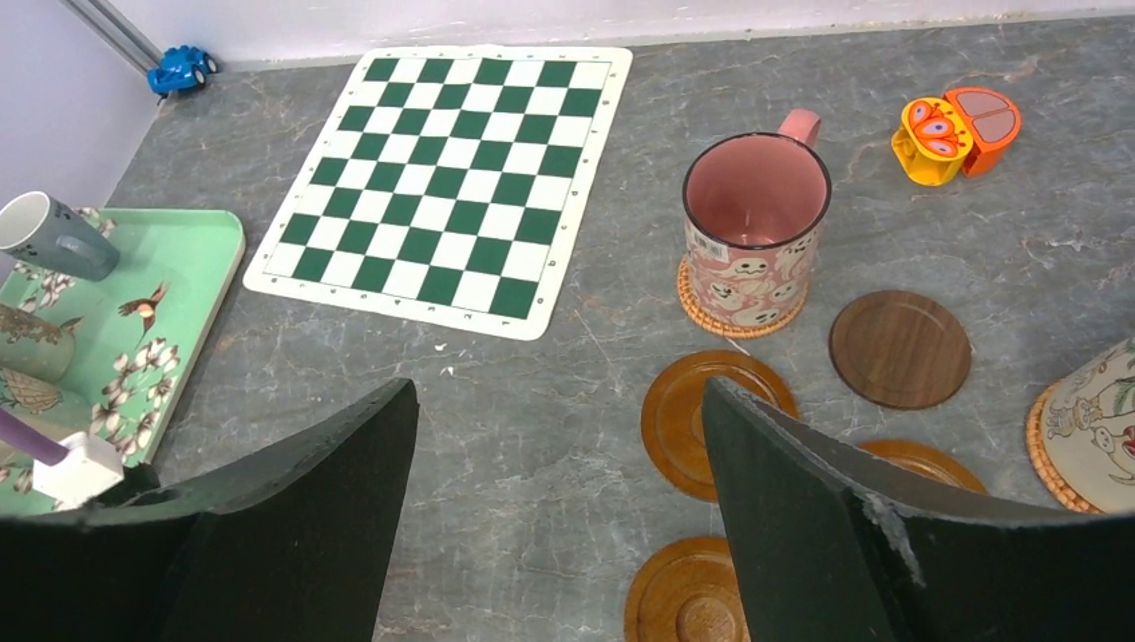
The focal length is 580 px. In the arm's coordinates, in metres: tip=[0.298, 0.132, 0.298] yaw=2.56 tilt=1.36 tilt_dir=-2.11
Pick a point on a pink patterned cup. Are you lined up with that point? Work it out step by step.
Pink patterned cup: at (758, 181)
Spot straight below the gripper: (663, 530)
Error right in the image ≈ 0.090 m
Error up in the image ≈ 0.206 m
Image right, in the arm's axes = (cos(yaw), sin(yaw)) = (cos(2.56), sin(2.56)) = (-0.836, 0.549)
Image up, in the arm's axes = (-sin(yaw), cos(yaw)) = (-0.549, -0.836)
Move = error right * image right + error up * image up = 0.090 * (-0.836, 0.549) + 0.206 * (-0.549, -0.836) = (-0.188, -0.123) m
New position = tip + move = (0.298, 0.132) + (-0.188, -0.123) = (0.110, 0.009) m
Length of the move = sqrt((-0.188)^2 + (-0.123)^2) = 0.225 m
Lined up (within 0.02 m)? 0.225 >= 0.02, so no
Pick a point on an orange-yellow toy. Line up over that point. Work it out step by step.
Orange-yellow toy: at (958, 127)
Spot straight below the gripper: (663, 530)
Error right in the image ≈ 0.251 m
Error up in the image ≈ 0.276 m
Image right, in the arm's axes = (cos(yaw), sin(yaw)) = (cos(2.56), sin(2.56)) = (-0.836, 0.549)
Image up, in the arm's axes = (-sin(yaw), cos(yaw)) = (-0.549, -0.836)
Move = error right * image right + error up * image up = 0.251 * (-0.836, 0.549) + 0.276 * (-0.549, -0.836) = (-0.361, -0.093) m
New position = tip + move = (0.298, 0.132) + (-0.361, -0.093) = (-0.063, 0.039) m
Length of the move = sqrt((-0.361)^2 + (-0.093)^2) = 0.373 m
Already lined up (within 0.02 m)? 0.373 >= 0.02, so no
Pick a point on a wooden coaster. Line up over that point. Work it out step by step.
Wooden coaster: at (900, 348)
Spot straight below the gripper: (663, 530)
Error right in the image ≈ 0.176 m
Error up in the image ≈ 0.115 m
Image right, in the arm's axes = (cos(yaw), sin(yaw)) = (cos(2.56), sin(2.56)) = (-0.836, 0.549)
Image up, in the arm's axes = (-sin(yaw), cos(yaw)) = (-0.549, -0.836)
Move = error right * image right + error up * image up = 0.176 * (-0.836, 0.549) + 0.115 * (-0.549, -0.836) = (-0.210, 0.000) m
New position = tip + move = (0.298, 0.132) + (-0.210, 0.000) = (0.088, 0.132) m
Length of the move = sqrt((-0.210)^2 + 0.000^2) = 0.210 m
Already lined up (within 0.02 m)? 0.210 >= 0.02, so no
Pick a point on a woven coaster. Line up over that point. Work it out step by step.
Woven coaster: at (731, 331)
Spot straight below the gripper: (663, 530)
Error right in the image ≈ 0.064 m
Error up in the image ≈ 0.140 m
Image right, in the arm's axes = (cos(yaw), sin(yaw)) = (cos(2.56), sin(2.56)) = (-0.836, 0.549)
Image up, in the arm's axes = (-sin(yaw), cos(yaw)) = (-0.549, -0.836)
Move = error right * image right + error up * image up = 0.064 * (-0.836, 0.549) + 0.140 * (-0.549, -0.836) = (-0.130, -0.082) m
New position = tip + move = (0.298, 0.132) + (-0.130, -0.082) = (0.168, 0.050) m
Length of the move = sqrt((-0.130)^2 + (-0.082)^2) = 0.154 m
Already lined up (within 0.02 m)? 0.154 >= 0.02, so no
